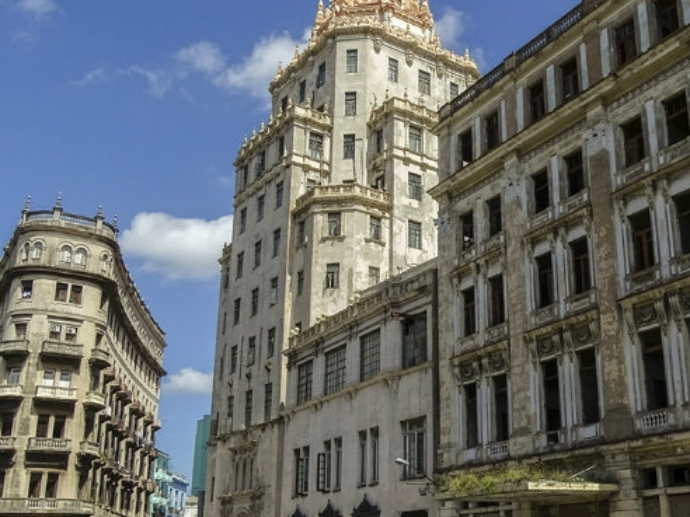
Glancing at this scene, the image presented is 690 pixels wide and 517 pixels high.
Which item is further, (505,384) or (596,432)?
(505,384)

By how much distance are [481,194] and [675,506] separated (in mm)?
15907

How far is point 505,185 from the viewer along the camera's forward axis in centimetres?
3344

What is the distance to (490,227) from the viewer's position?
3430 cm

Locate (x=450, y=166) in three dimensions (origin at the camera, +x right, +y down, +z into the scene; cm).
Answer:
(485, -417, 3799)

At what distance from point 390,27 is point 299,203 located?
16725 millimetres

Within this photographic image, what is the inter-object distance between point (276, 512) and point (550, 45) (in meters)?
28.3

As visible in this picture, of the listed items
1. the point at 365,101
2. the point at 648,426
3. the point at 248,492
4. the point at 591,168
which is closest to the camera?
the point at 648,426

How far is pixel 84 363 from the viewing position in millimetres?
67529

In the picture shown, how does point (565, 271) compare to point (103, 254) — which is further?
point (103, 254)

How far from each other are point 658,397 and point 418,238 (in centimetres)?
2948

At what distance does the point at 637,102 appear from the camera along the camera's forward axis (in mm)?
27694

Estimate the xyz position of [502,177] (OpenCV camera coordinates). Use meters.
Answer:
(6.45, -3.30, 33.86)

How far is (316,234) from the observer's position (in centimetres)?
5013

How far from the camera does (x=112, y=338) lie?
74.9 m

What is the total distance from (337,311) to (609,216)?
22700 mm

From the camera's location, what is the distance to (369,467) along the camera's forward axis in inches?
1546

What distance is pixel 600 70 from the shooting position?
29739 millimetres

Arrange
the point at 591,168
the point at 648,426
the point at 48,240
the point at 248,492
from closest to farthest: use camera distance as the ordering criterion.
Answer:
the point at 648,426 < the point at 591,168 < the point at 248,492 < the point at 48,240

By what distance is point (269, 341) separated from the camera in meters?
52.0

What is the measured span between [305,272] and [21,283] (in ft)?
96.4

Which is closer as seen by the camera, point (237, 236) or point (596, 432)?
point (596, 432)

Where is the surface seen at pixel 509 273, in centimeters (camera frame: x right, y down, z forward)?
(632, 58, 3171)
